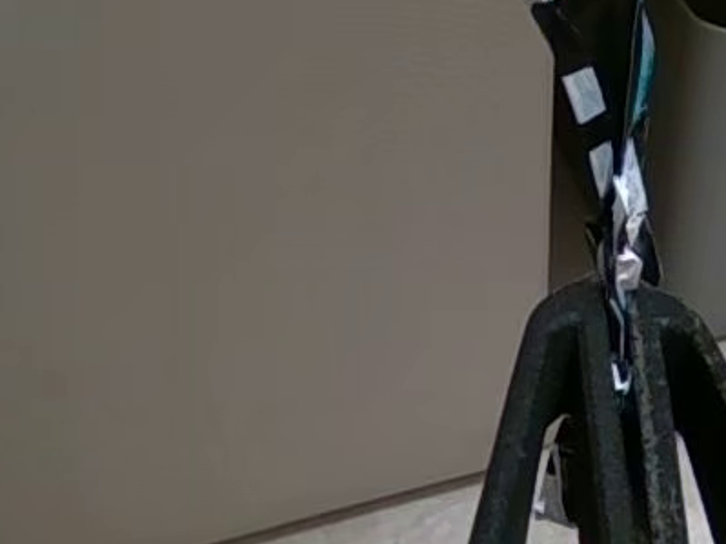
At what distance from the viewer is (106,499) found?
2.343 ft

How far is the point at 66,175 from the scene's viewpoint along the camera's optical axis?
0.54 metres

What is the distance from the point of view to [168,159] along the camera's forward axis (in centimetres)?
54.8

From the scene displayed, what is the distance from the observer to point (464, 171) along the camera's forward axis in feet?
1.95

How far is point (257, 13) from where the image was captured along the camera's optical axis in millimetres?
505

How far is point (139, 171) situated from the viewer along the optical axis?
1.800ft

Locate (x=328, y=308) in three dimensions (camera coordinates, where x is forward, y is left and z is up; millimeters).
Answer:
(643, 17, -20)

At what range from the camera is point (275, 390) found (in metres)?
0.68

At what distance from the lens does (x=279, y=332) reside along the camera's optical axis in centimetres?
64.8

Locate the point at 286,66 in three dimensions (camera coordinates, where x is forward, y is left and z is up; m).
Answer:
(0.527, 0.031, 0.088)

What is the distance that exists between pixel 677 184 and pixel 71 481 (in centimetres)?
40.0

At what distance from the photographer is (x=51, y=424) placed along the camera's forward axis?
656mm

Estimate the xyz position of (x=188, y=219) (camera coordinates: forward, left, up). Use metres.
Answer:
(0.576, 0.081, 0.024)
